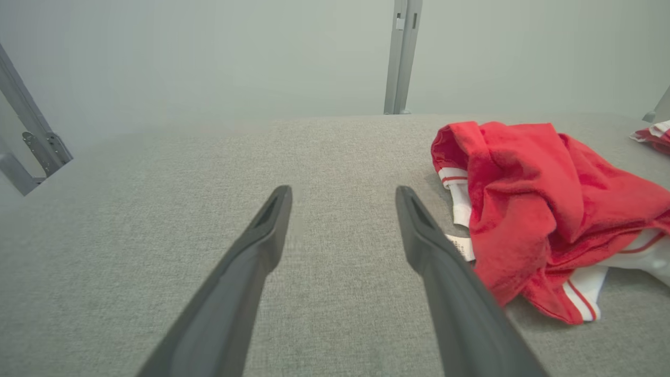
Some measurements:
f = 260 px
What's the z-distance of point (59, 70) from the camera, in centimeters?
54.9 cm
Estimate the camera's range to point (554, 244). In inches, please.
6.9 in
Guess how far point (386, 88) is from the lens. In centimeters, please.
70.4 cm
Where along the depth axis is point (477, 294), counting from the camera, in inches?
2.6 in
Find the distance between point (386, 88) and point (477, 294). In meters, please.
0.715 m
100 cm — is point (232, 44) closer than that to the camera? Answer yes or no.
yes
